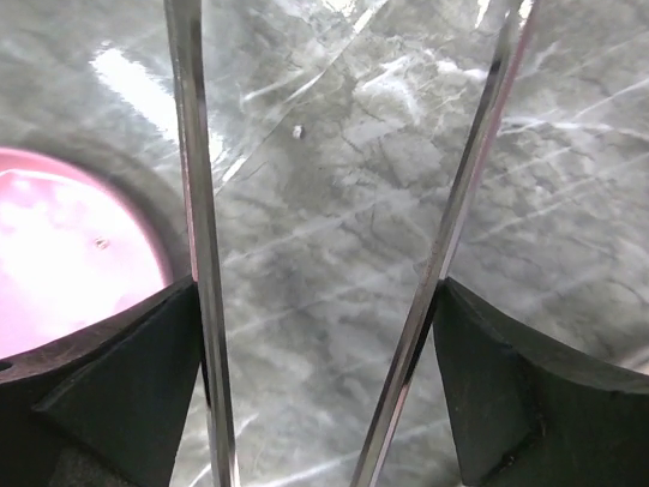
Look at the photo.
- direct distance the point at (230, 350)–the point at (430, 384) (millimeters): 86
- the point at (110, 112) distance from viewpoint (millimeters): 171
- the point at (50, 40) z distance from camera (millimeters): 164
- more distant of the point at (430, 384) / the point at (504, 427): point at (430, 384)
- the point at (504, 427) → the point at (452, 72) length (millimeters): 120
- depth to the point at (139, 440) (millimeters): 102
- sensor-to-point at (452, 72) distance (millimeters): 161
